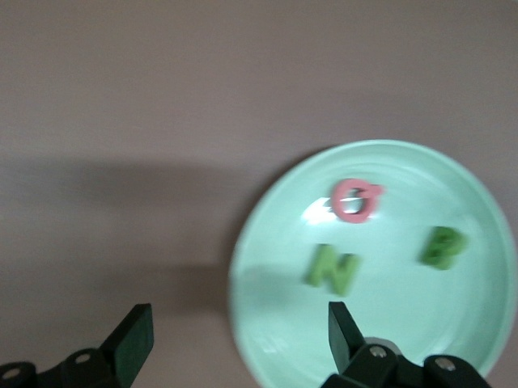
What is the remaining forward travel for the fingers to reach the pale mint green plate seen at (456,311), in centimetres? Tell me briefly.
5.8 cm along the approach axis.
how far left-right is the pale mint green plate seen at (456,311) relative to the hand
I need it in centimetres. Tell me briefly.
15.4 cm to the right, roughly.
In the gripper's frame, what's the up/down move from the current aim to the pale mint green plate seen at (456,311), in centimetres? Answer in a sentence.
The pale mint green plate seen at (456,311) is 3.3 cm down.
